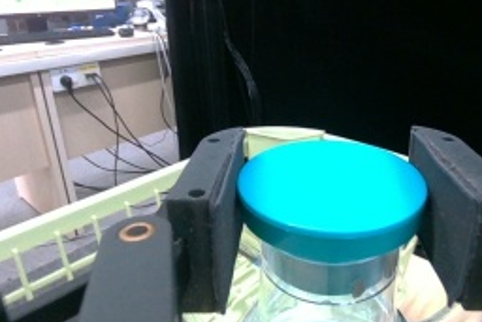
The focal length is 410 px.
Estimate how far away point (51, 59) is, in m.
1.359
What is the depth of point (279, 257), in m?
0.077
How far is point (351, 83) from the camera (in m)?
1.145
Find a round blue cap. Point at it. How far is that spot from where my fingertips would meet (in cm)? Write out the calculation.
Where the fingertips would meet: at (330, 157), depth: about 11.4 cm
Round blue cap: at (332, 193), depth: about 8.2 cm
Forward = object depth - fingertip depth = 8.2 - 11.4 = -3.2 cm
Right of the fingertips: about -0.2 cm
Down from the fingertips: about 0.5 cm
Distance = sqrt(forward^2 + right^2 + down^2) = sqrt((-3.2)^2 + (-0.2)^2 + 0.5^2) = 3.2 cm
